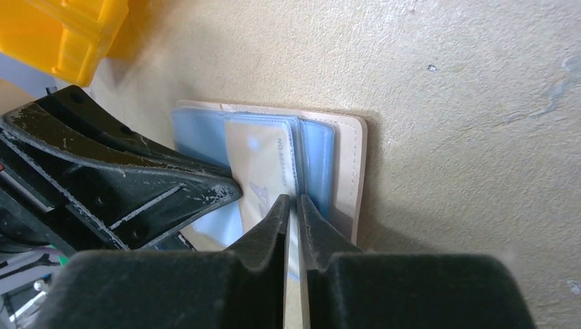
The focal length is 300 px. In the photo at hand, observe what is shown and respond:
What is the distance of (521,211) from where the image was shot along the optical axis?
92mm

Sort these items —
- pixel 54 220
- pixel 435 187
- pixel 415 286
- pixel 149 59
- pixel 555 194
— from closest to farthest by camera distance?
pixel 415 286 → pixel 555 194 → pixel 435 187 → pixel 54 220 → pixel 149 59

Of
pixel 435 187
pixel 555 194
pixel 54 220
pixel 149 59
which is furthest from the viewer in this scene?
pixel 149 59

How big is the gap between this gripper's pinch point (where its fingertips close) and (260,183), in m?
0.027

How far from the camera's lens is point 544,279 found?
0.306 ft

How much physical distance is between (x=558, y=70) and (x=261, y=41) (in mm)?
117

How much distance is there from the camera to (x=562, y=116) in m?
0.078

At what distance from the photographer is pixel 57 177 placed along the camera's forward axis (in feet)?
0.518

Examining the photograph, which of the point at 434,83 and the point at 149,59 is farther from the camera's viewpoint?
the point at 149,59

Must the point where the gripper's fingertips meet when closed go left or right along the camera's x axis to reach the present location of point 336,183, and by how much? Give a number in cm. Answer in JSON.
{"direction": "right", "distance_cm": 2.0}

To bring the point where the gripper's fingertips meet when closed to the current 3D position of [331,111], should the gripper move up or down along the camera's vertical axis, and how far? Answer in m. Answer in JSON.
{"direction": "up", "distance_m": 0.041}

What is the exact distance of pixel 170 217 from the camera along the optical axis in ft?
0.599

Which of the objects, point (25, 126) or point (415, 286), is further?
point (25, 126)

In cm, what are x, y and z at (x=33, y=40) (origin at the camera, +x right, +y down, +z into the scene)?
(-23.4, -11.5, 26.2)

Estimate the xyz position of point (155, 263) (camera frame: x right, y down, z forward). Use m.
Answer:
(-0.016, 0.011, 0.033)

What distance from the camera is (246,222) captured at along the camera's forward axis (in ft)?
0.643

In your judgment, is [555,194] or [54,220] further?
[54,220]

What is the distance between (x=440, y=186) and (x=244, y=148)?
0.333 ft

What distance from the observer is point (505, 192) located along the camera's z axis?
93mm

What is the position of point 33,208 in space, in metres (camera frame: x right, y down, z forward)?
(-0.142, 0.021, 0.159)

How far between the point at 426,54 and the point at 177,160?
147mm

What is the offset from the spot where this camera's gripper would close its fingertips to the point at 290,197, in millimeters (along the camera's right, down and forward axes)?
(-1, -1, 2)

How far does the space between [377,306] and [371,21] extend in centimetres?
10.3

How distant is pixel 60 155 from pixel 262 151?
0.103 meters

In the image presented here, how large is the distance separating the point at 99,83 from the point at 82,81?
0.076 metres

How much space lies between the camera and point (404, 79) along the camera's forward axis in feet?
0.343

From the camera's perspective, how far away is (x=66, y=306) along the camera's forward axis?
0.030m
